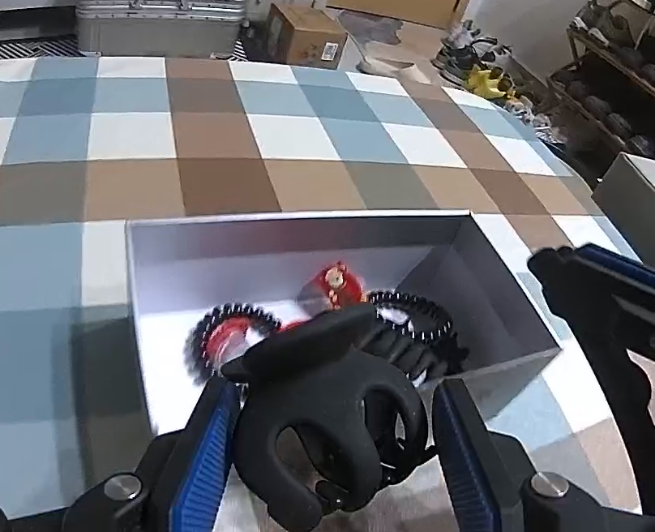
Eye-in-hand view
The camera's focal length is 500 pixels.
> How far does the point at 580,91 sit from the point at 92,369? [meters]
1.717 m
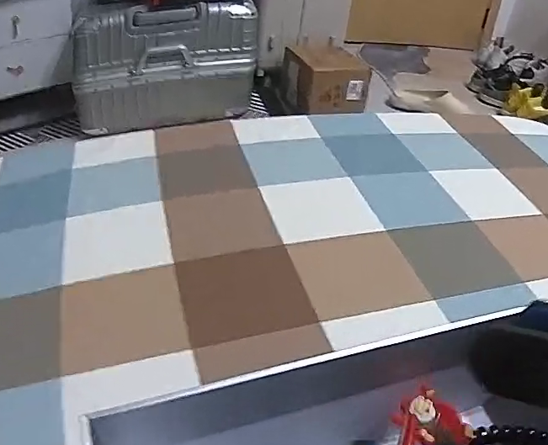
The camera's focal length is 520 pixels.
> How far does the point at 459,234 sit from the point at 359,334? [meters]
0.112 m
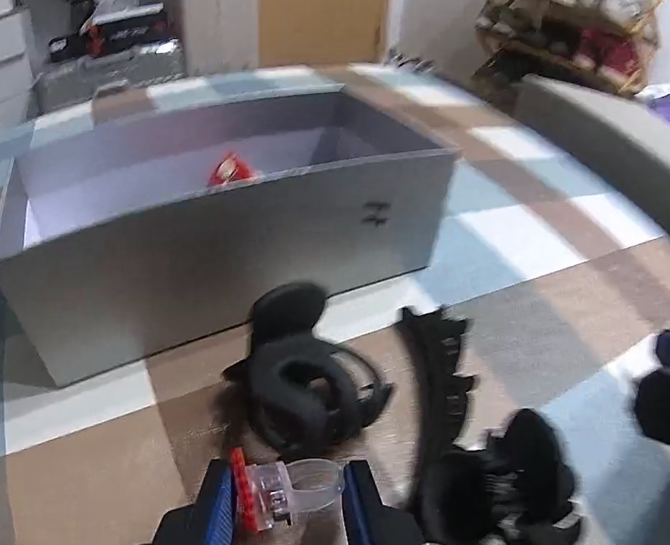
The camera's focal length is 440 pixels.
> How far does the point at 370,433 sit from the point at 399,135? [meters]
0.141 m
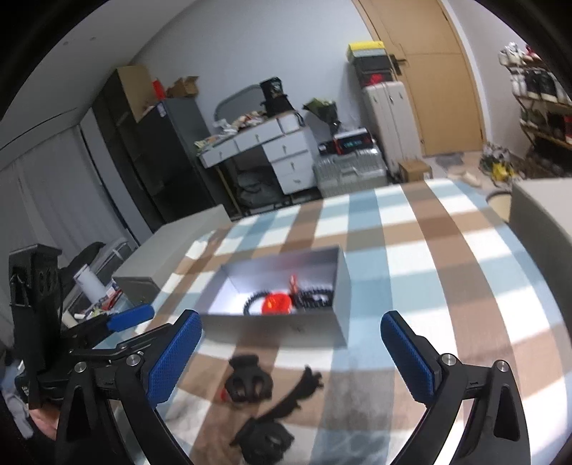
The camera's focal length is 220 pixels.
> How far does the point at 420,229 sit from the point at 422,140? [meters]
1.929 m
